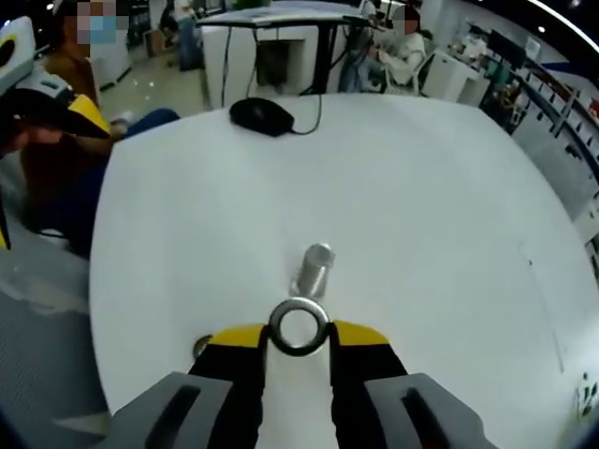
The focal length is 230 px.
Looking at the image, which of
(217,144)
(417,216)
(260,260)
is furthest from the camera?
(217,144)

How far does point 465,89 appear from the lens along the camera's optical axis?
2256 millimetres

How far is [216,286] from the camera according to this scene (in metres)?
0.190

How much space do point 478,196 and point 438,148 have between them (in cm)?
12.2

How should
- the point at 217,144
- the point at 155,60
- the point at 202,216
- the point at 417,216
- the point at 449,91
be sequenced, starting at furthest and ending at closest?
the point at 155,60
the point at 449,91
the point at 217,144
the point at 417,216
the point at 202,216

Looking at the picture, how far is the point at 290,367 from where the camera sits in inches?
6.21

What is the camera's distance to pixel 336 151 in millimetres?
310

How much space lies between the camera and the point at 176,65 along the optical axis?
2746 millimetres

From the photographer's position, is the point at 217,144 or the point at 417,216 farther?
the point at 217,144

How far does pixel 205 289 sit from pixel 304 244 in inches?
4.07

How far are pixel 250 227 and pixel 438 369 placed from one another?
0.241m

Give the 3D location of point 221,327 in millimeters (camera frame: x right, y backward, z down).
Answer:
(-65, -170, 87)

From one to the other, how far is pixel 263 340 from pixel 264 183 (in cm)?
20.1

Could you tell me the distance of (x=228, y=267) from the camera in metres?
0.202

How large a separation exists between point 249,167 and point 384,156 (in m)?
0.198

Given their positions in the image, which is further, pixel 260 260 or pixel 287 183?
pixel 287 183

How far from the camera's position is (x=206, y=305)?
7.04 inches

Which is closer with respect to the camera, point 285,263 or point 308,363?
point 308,363

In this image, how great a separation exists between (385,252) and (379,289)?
4.3cm

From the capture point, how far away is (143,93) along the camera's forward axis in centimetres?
212.5

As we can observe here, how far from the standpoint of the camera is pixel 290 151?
0.988 ft

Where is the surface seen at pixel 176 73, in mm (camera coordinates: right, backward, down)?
(-1826, -2501, -2290)

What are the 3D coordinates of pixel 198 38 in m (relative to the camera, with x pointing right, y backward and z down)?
(-1.392, -2.150, -2.634)
